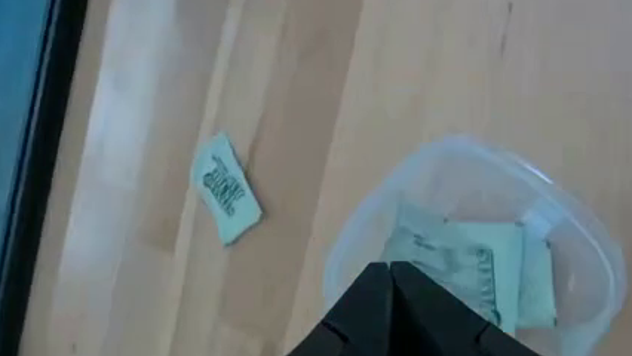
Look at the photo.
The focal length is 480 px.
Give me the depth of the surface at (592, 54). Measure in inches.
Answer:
7.7 in
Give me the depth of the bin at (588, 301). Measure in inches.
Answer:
7.2 in
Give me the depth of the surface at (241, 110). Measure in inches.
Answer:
11.2 in
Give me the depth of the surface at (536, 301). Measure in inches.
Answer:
7.5 in
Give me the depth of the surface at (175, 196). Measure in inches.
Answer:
11.9 in
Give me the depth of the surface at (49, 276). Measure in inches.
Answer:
14.1 in
